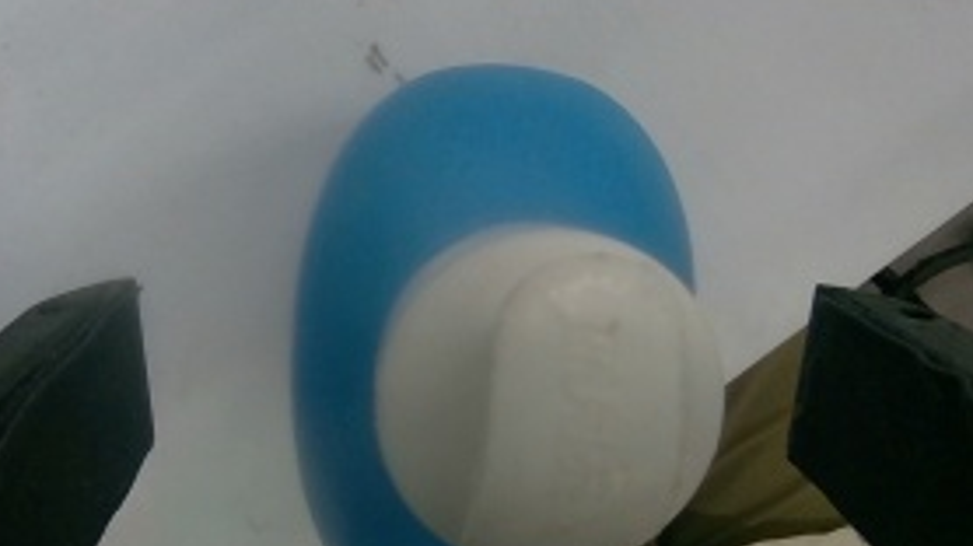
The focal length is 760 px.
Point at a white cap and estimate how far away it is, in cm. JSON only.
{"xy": [547, 362], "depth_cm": 6.1}
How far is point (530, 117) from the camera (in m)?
0.093
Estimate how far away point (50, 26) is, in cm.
24.1
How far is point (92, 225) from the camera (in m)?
0.250
